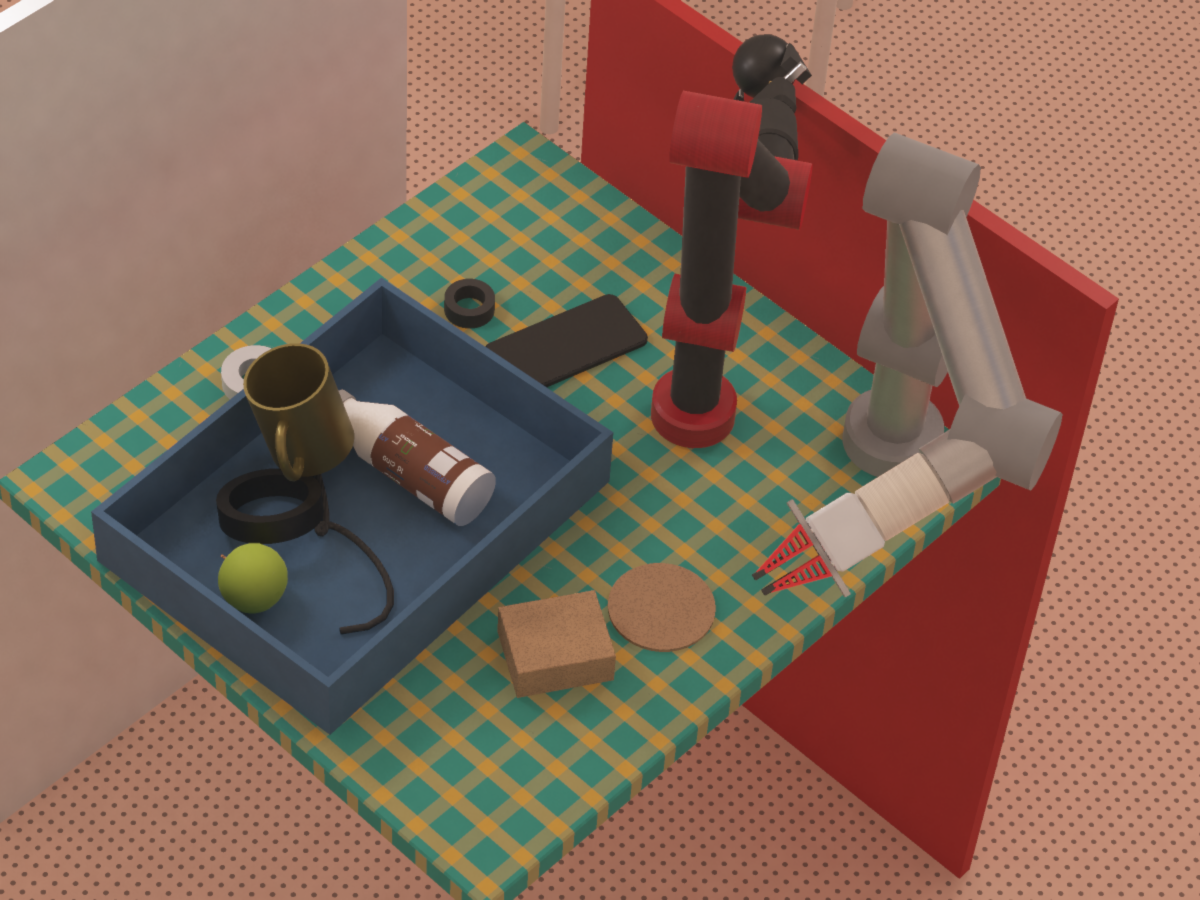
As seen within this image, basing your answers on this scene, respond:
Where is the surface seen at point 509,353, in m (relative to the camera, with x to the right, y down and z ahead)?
(-0.091, -0.097, 3.144)

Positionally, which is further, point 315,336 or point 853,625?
point 853,625

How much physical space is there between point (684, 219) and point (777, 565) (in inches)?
13.03

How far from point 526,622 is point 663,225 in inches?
22.42

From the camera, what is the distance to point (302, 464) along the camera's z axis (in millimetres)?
2970

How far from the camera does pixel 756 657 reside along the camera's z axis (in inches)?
115.29

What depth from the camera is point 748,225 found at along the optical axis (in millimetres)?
3370

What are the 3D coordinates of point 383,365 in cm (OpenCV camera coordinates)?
(-21.7, -8.5, 313.3)

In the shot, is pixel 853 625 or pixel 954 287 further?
pixel 853 625

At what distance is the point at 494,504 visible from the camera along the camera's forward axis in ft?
9.928

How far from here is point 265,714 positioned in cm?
286.1

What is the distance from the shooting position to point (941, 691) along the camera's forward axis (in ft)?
11.836

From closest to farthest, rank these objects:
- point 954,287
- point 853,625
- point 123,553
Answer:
point 954,287 → point 123,553 → point 853,625

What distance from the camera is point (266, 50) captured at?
10.769 ft

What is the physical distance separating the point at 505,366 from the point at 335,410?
185mm

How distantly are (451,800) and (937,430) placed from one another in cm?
62.9

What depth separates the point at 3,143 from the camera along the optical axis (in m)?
3.045
